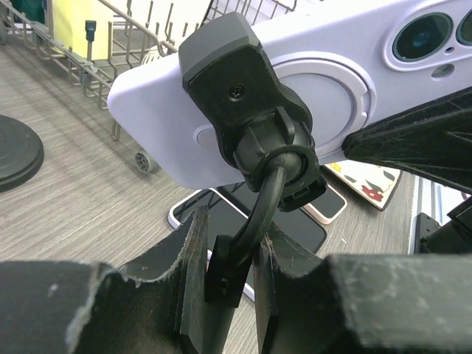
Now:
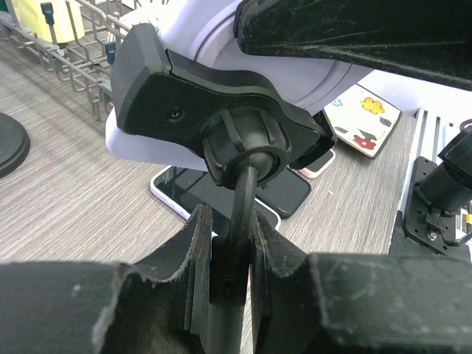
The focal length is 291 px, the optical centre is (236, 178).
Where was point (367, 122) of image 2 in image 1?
[372, 173]
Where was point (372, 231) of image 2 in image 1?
hidden
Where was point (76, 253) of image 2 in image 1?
hidden
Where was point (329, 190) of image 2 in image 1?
[342, 238]
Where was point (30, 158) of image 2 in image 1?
[42, 172]
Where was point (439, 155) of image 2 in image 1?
[447, 214]
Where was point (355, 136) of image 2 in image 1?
[362, 187]
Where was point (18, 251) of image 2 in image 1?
hidden
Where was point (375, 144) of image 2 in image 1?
[382, 196]
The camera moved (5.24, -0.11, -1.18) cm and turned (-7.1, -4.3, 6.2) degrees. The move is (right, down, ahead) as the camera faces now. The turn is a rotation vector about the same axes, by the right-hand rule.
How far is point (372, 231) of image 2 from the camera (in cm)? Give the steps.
Match in image 1: hidden, so can't triangulate
Estimated depth ≈ 38.0 cm
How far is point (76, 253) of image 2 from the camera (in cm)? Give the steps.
Match in image 1: hidden, so can't triangulate
Estimated depth ≈ 27.2 cm
